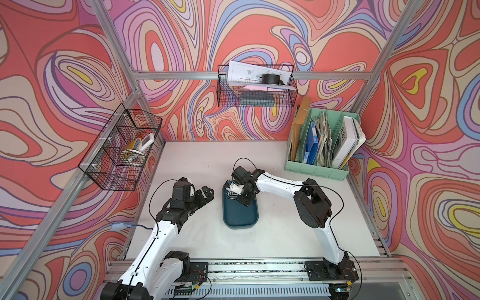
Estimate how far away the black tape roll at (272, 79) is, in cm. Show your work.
True size: about 9.6 cm
Edge pixels: (261, 78), (282, 80)
Size in the image = sqrt((282 - 261)^2 + (80 - 78)^2) = 21 px
Focal length: about 180 px
Distance = focal length * true size / size in the image = 180 * 9.6 / 21 = 82.3 cm
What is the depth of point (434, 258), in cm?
64.1
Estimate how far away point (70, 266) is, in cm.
59.4
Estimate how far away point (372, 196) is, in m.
0.943
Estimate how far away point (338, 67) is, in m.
0.908
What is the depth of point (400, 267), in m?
0.776
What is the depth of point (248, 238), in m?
0.841
